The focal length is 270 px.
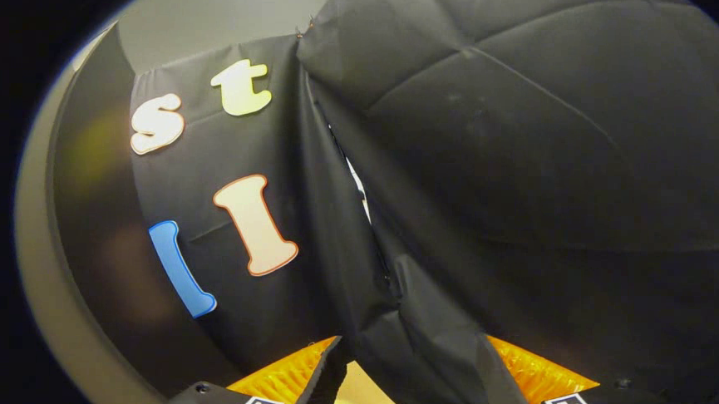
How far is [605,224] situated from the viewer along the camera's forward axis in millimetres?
243

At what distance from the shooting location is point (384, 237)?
2.803ft

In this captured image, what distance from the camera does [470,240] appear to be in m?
0.53

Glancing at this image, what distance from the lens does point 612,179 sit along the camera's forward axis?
0.22 metres

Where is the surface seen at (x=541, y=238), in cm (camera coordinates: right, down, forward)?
(29.2, 6.3, 35.6)

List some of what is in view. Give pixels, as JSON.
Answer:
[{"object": "dark cabinet side panel", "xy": [84, 256]}]

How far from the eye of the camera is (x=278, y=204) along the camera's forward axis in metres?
0.80

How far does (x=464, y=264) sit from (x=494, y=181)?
27.6 cm

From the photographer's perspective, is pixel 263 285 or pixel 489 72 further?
pixel 263 285

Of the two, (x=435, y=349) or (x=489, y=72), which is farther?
(x=435, y=349)

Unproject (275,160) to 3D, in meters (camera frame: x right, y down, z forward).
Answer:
(-0.272, -0.152, 0.824)

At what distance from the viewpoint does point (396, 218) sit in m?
0.75

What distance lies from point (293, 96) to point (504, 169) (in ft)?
2.65

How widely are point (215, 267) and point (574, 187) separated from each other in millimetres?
837

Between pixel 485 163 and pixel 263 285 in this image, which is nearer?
pixel 485 163

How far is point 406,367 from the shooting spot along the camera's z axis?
78.0 cm

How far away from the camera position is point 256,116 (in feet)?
2.68

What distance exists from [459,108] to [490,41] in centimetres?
14.3
